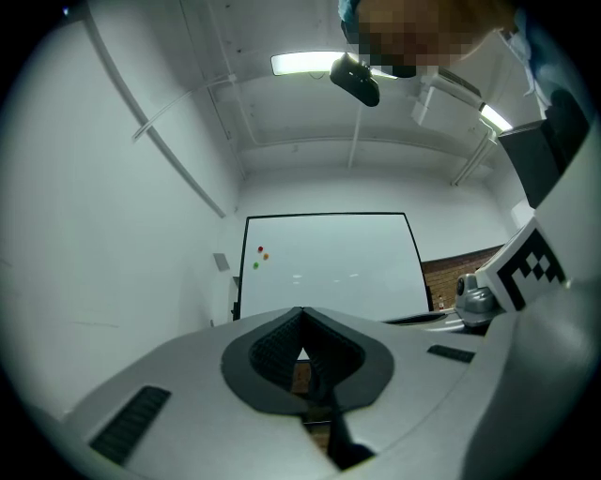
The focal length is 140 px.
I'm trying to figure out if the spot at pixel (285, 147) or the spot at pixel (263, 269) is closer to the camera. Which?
The spot at pixel (263, 269)
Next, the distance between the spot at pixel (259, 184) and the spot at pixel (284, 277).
166 cm
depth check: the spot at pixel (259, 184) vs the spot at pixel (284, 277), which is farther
The spot at pixel (259, 184)
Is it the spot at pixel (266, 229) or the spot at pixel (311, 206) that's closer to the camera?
The spot at pixel (266, 229)
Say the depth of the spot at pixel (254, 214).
176 cm
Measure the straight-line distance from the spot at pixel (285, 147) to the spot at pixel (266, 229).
147 cm
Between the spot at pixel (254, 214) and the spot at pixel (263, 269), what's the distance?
115 cm
